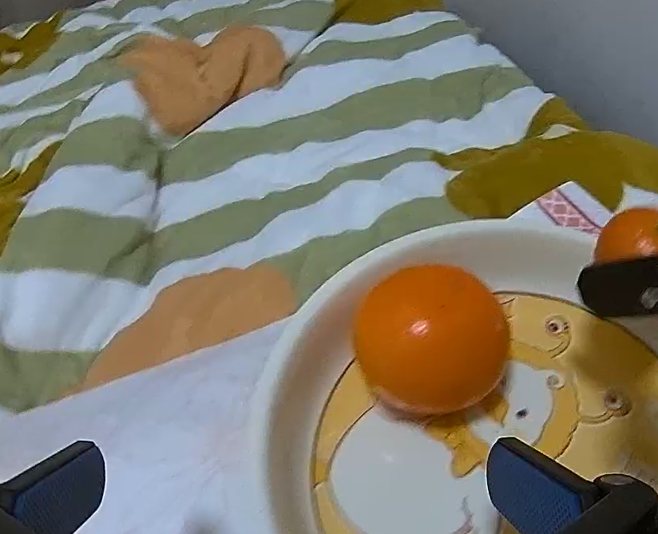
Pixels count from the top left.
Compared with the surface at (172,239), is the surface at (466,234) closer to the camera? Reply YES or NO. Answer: YES
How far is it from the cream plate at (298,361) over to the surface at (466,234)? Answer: 9.2 centimetres
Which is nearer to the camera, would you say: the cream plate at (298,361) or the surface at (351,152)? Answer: The cream plate at (298,361)
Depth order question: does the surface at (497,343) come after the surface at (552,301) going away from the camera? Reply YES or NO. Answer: NO
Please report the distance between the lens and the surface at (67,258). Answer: 49.2 centimetres
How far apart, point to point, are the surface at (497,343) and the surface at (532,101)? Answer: 52.0 centimetres
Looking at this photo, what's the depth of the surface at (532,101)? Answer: 64.5 centimetres
